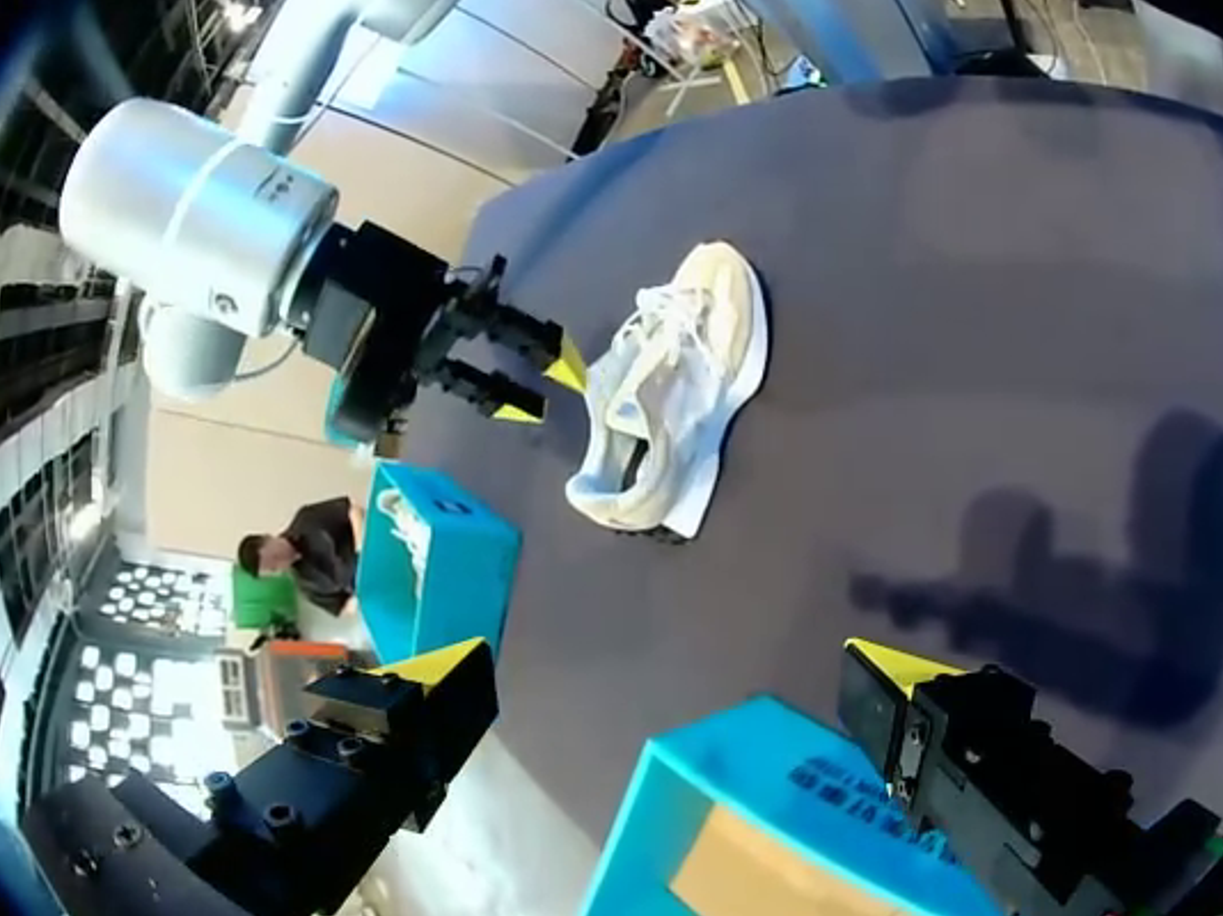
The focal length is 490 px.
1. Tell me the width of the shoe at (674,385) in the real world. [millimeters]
about 131 millimeters
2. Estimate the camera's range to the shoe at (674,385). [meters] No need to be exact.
about 0.38 meters
